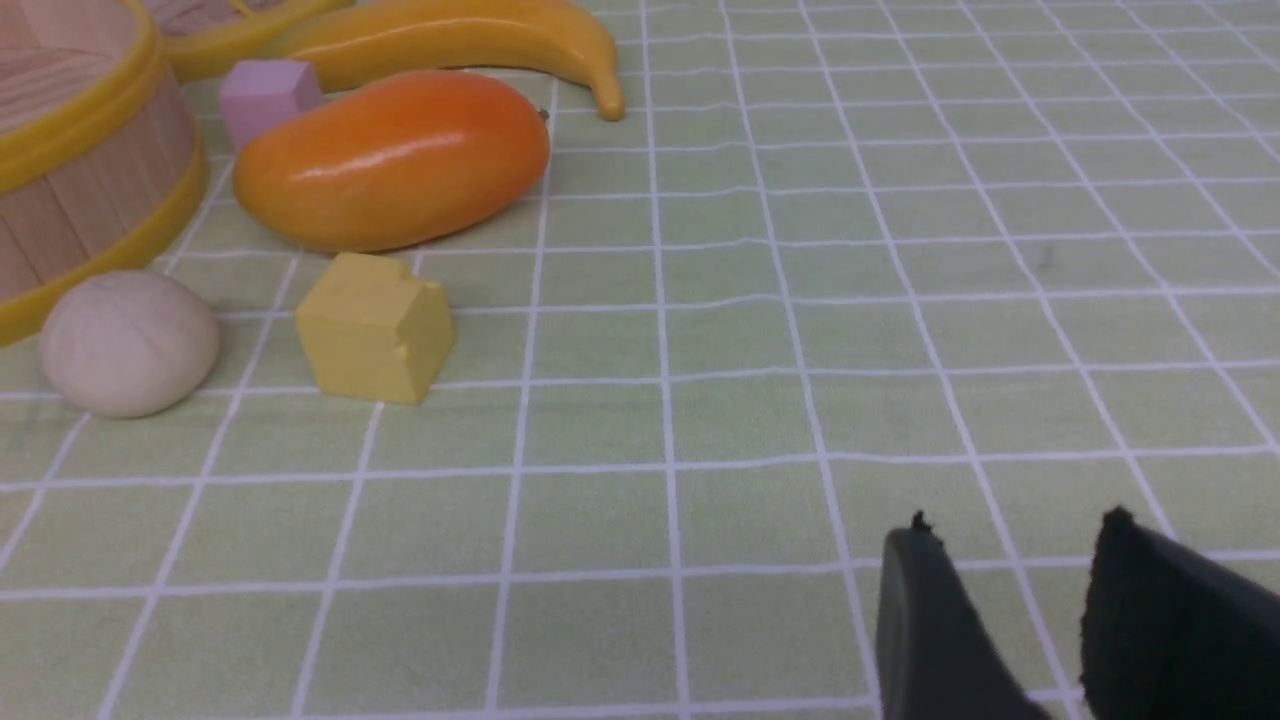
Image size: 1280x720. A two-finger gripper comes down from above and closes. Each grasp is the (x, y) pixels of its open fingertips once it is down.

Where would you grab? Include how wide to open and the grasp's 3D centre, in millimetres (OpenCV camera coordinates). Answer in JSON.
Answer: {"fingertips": [[306, 426], [478, 296]], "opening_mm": 79, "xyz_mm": [-89, -7, 310]}

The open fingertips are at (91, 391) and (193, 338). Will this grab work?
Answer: No

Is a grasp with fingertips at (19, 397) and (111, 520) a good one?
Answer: No

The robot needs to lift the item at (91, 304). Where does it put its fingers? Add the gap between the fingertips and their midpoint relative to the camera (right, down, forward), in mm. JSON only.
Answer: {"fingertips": [[27, 445], [241, 294]], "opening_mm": 85, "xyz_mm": [-175, -4, 310]}

